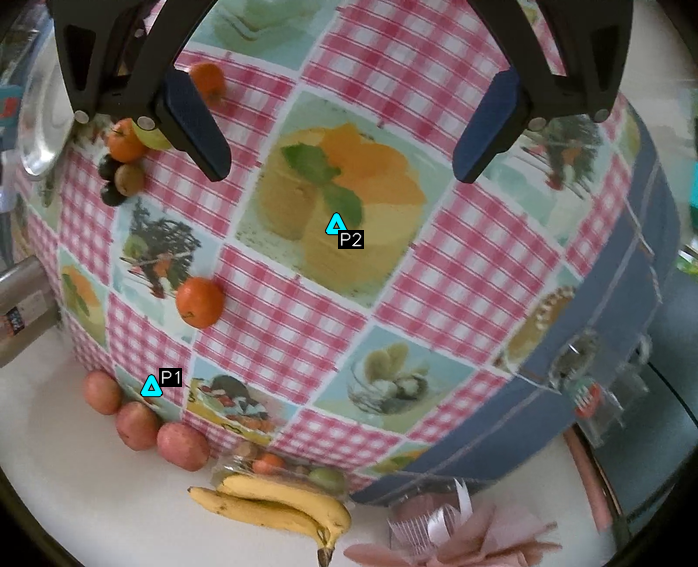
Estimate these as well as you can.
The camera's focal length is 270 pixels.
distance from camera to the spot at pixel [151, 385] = 0.247 m.
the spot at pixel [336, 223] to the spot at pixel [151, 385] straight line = 0.310 m.
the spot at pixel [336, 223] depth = 0.174 m.
